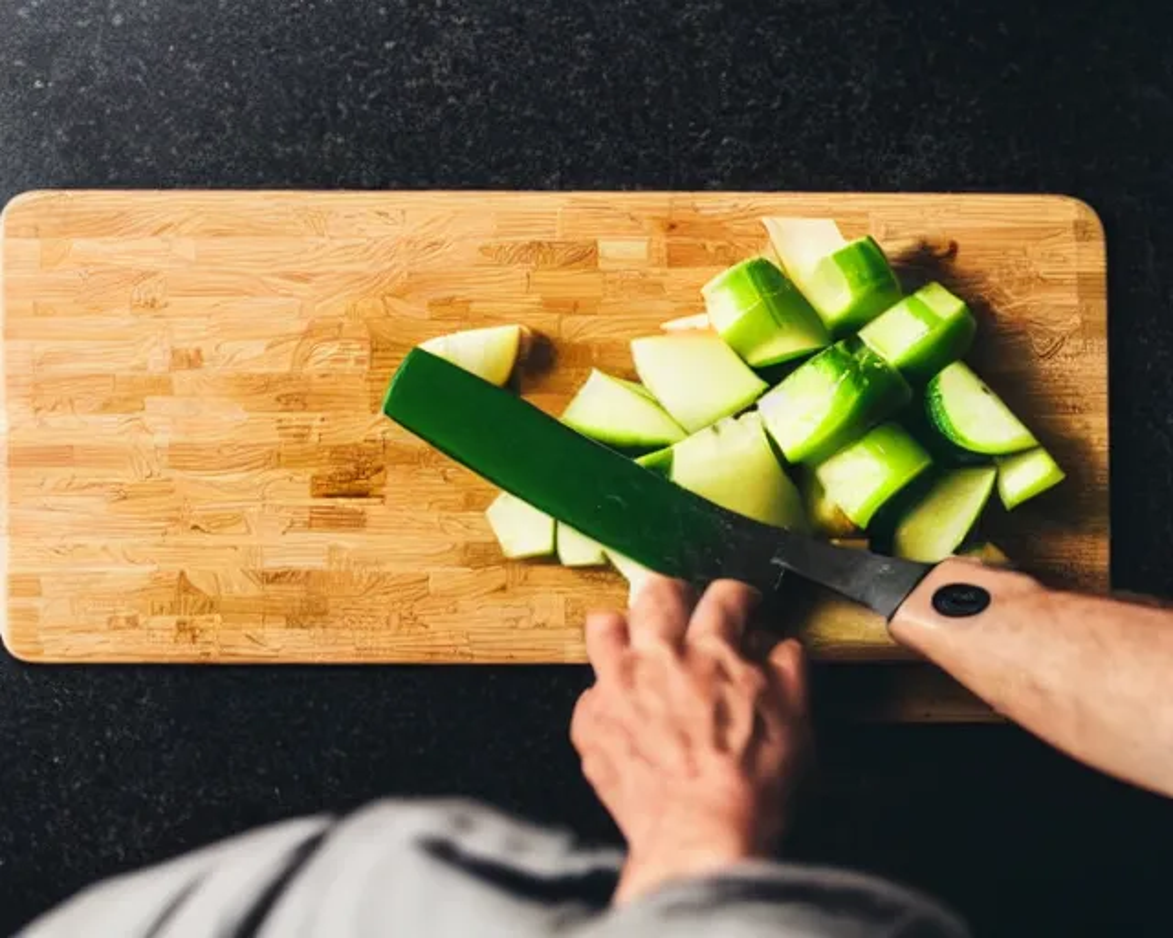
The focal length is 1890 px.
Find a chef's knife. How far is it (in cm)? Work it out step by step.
Location: (631, 497)
Edge pixels: (389, 392), (983, 607)
Size in pixels = √((983 - 389)² + (607 - 392)²) = 632 px
Physical size ≈ 21.1 cm
Depth = focal length × physical size / size in pixels = 1890 × 21.1 / 632 = 63.1 cm
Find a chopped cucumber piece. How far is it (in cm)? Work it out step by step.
Location: (833, 402)
Edge pixels: (770, 435), (891, 367)
Size in pixels = √((891 - 770)² + (435 - 367)²) = 139 px
Physical size ≈ 4.6 cm
Depth = focal length × physical size / size in pixels = 1890 × 4.6 / 139 = 62.5 cm
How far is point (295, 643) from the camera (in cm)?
65.2
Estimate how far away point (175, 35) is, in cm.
67.8
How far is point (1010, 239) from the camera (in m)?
0.65
